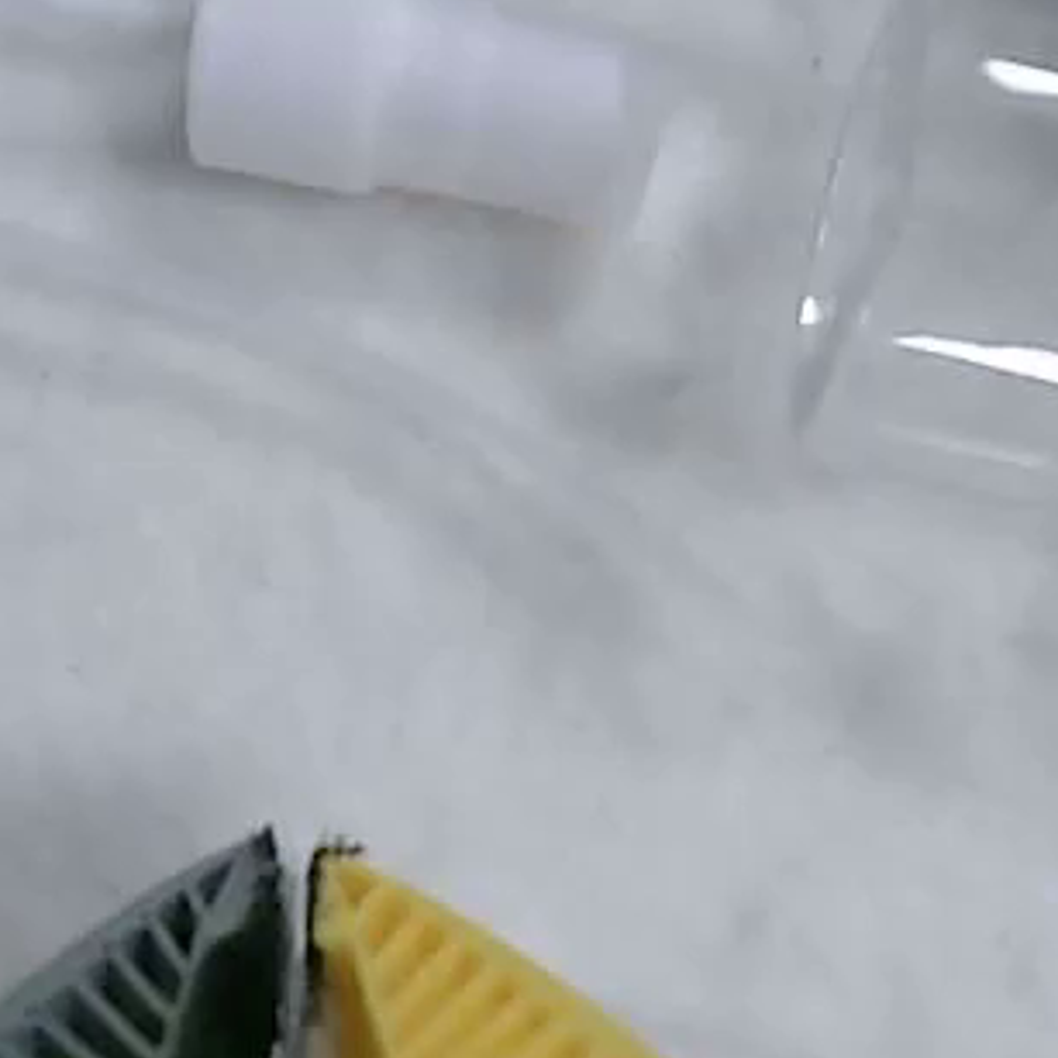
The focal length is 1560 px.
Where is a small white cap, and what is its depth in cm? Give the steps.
Position in the image: (349, 74)
Edge pixels: (193, 32), (656, 127)
Size in pixels = √((656 − 193)² + (127 − 32)²) = 473 px
Real size ≈ 4.7 cm
Depth = focal length × real size ÷ size in pixels = 1560 × 4.7 ÷ 473 = 15.5 cm
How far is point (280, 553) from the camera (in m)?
0.16
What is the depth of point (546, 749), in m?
0.15
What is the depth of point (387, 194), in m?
0.16
